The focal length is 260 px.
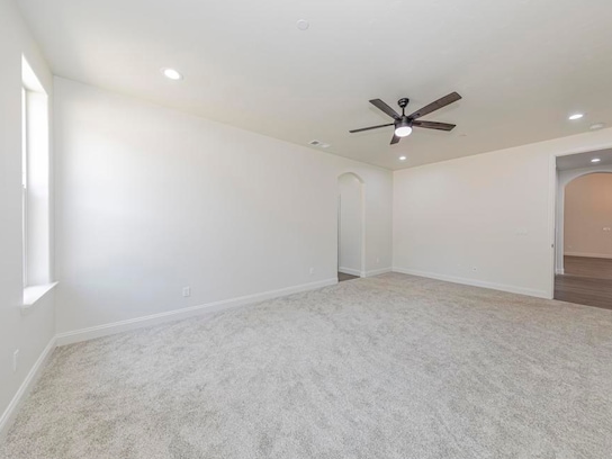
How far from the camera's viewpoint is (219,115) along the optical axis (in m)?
3.54

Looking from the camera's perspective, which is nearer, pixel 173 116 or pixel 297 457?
pixel 297 457

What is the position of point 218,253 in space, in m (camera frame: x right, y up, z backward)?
(-1.24, -0.35, -3.87)

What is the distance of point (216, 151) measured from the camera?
150 inches

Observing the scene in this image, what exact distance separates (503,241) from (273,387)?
496 centimetres

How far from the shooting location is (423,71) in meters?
2.32

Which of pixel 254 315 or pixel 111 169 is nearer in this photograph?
pixel 111 169

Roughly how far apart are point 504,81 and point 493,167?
2970mm

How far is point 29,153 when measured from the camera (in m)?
2.58

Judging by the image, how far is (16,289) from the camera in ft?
6.42

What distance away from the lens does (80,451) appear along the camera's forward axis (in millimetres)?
1566

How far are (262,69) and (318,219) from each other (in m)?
3.04

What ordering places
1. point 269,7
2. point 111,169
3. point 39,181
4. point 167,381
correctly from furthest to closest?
point 111,169
point 39,181
point 167,381
point 269,7

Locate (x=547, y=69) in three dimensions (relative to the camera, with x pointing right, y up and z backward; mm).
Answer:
(2208, 1463, -2188)

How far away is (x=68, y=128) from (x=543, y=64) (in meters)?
4.67

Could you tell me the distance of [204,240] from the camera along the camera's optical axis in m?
3.74

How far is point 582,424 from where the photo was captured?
61.2 inches

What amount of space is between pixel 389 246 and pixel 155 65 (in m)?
5.82

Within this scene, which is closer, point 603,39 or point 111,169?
point 603,39

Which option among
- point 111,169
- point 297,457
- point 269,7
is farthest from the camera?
point 111,169

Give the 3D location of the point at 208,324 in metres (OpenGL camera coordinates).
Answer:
(-1.20, -1.19, -3.36)

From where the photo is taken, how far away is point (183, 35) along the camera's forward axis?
6.74 feet

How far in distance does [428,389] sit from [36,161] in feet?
13.1
